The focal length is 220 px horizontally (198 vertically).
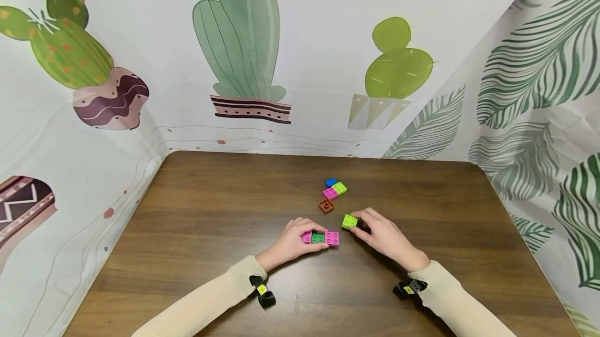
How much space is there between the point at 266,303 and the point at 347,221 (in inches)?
10.05

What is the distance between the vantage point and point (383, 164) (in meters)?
0.70

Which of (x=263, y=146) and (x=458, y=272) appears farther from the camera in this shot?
(x=263, y=146)

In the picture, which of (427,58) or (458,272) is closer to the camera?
(427,58)

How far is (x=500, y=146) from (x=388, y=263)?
0.43 meters

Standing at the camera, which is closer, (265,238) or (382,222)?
(382,222)

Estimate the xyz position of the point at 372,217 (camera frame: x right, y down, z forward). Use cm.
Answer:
(16.0, 12.2, 49.4)

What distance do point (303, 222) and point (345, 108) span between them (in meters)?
0.31

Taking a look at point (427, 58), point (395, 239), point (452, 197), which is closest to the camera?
point (427, 58)

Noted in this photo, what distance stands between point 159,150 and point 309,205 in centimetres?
48.3

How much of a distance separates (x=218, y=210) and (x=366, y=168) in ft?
1.51

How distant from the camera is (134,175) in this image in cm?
56.8

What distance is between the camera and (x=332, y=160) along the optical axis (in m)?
0.71

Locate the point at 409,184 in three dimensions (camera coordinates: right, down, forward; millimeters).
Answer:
(319, 52, 645)

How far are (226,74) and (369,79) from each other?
289 mm

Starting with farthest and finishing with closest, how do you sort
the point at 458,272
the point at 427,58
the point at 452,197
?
the point at 452,197 → the point at 458,272 → the point at 427,58

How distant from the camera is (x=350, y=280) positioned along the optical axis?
48.4cm

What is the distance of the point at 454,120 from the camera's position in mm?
540

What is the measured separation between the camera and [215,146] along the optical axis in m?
0.69

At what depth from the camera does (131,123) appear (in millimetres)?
515

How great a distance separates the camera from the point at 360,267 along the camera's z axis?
0.50 m

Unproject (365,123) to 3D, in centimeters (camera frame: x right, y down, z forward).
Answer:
(16.5, -12.6, 56.0)

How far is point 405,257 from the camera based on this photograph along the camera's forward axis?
42.5 centimetres
